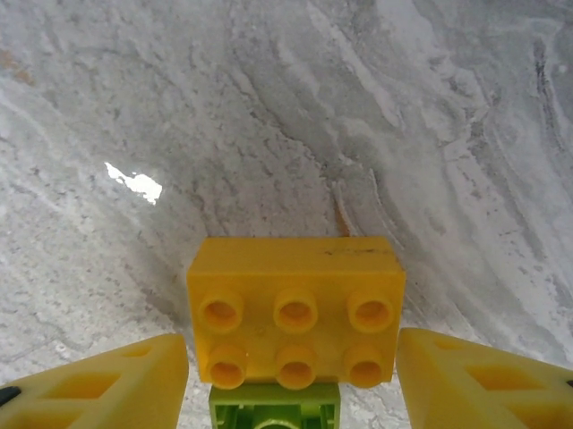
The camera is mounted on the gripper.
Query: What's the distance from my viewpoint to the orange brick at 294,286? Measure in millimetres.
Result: 76 mm.
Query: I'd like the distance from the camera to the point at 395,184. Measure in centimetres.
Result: 8.7 cm.
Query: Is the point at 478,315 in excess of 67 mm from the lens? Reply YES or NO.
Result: YES.
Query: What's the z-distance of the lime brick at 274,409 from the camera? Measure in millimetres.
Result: 88 mm.
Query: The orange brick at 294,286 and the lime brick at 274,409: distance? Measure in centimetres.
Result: 3.6 cm.
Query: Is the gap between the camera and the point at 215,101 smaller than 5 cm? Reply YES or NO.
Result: NO.
